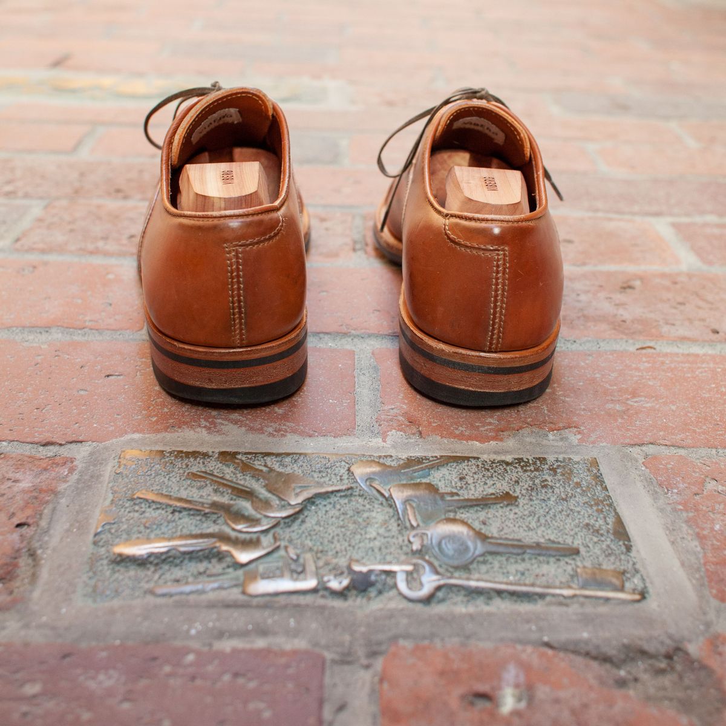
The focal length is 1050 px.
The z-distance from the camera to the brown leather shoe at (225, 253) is 17.0 inches.
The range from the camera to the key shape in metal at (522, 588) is 15.3 inches.
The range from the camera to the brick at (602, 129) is 32.0 inches.
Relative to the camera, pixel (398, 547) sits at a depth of 15.8 inches.
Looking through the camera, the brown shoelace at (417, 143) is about 20.8 inches away.
